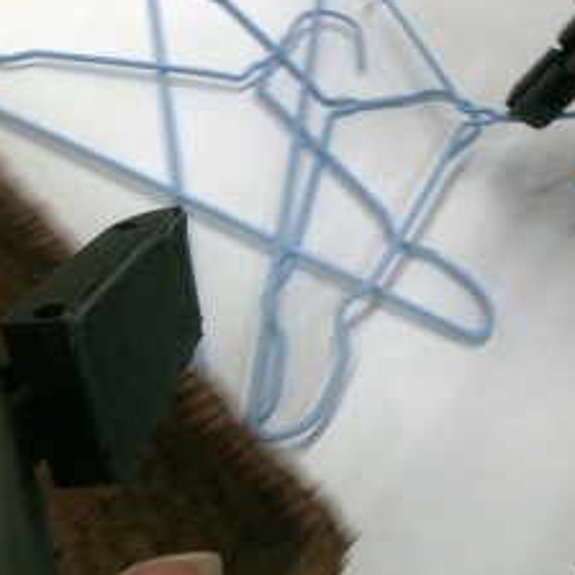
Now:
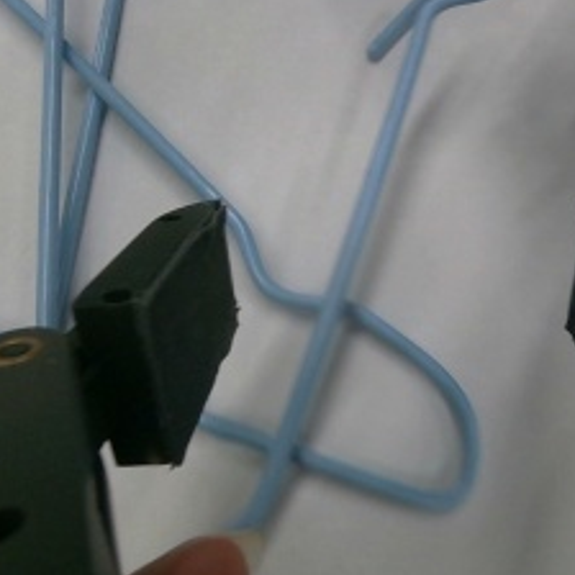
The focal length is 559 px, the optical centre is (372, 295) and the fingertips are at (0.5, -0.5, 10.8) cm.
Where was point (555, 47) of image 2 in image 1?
[525, 151]
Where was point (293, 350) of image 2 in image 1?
[378, 251]
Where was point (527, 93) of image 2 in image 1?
[509, 168]
